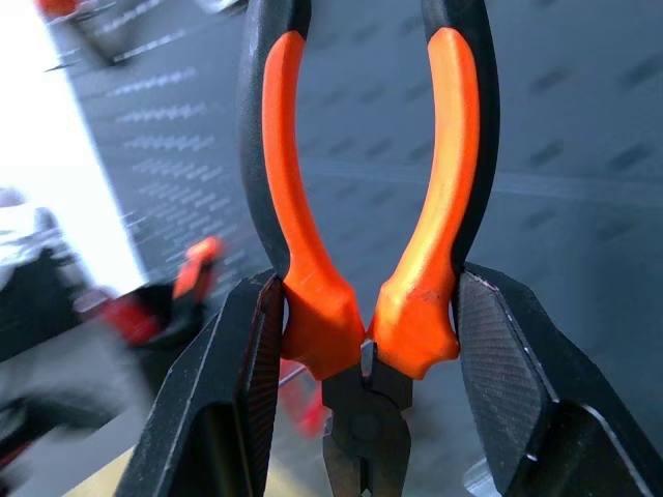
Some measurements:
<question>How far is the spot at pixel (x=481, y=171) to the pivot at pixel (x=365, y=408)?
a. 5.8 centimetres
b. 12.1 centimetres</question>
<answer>a</answer>
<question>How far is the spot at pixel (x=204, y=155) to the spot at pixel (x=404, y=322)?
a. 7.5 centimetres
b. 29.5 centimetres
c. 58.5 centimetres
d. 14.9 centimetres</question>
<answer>b</answer>
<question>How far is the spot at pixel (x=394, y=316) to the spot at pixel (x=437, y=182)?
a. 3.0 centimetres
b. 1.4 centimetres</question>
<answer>a</answer>
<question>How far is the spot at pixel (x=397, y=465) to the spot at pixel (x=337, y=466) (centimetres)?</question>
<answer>1.5 centimetres</answer>
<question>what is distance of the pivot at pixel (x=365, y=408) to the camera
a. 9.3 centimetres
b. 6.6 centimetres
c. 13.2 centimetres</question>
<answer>a</answer>
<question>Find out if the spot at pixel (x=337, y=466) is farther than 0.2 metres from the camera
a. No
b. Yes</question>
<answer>a</answer>
